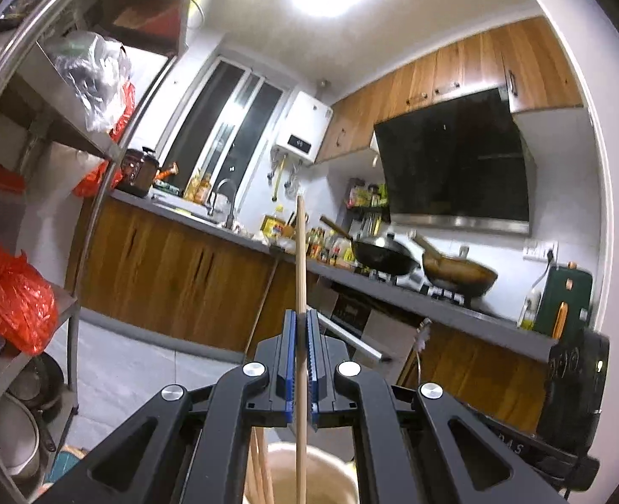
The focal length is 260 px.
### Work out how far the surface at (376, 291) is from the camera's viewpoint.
It's about 30.0 inches away.

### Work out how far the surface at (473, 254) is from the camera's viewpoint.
It's about 42.7 inches away.

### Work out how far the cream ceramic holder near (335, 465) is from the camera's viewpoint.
It's about 5.2 inches away.

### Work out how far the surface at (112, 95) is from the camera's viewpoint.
It's about 11.6 inches away.

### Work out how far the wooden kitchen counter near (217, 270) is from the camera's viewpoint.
It's about 55.2 inches away.

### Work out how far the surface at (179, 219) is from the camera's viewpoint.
It's about 49.4 inches away.

